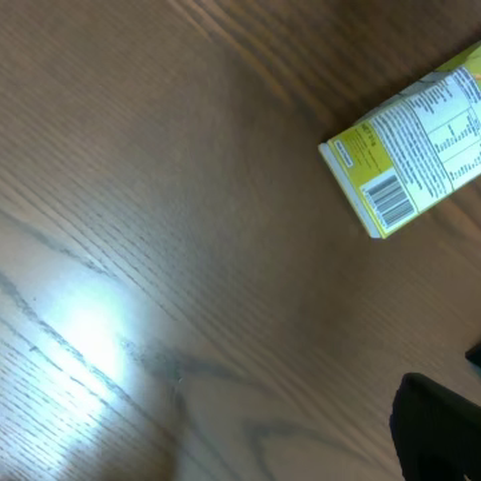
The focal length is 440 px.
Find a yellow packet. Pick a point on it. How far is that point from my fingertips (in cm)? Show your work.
Where the fingertips would meet: at (185, 395), depth ~ 9.5 cm
Yellow packet: at (476, 111), depth ~ 28.7 cm
Forward = object depth - fingertip depth = 28.7 - 9.5 = 19.2 cm
Right of the fingertips ~ 19.3 cm
Down from the fingertips ~ -12.1 cm
Distance = sqrt(forward**2 + right**2 + down**2) = sqrt(19.2**2 + 19.3**2 + (-12.1)**2) = 29.8 cm
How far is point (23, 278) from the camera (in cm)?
33.4
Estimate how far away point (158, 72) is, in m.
0.315
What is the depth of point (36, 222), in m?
0.329
